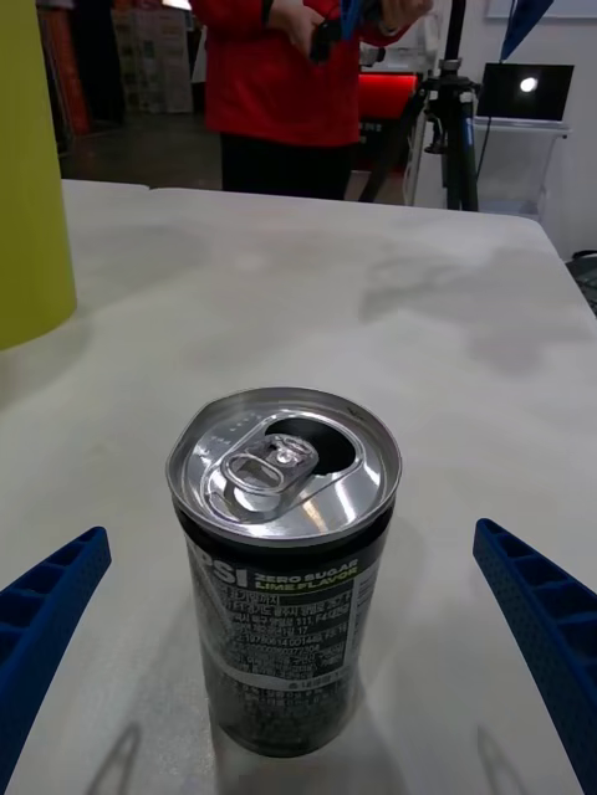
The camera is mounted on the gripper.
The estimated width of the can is 4.3 centimeters.
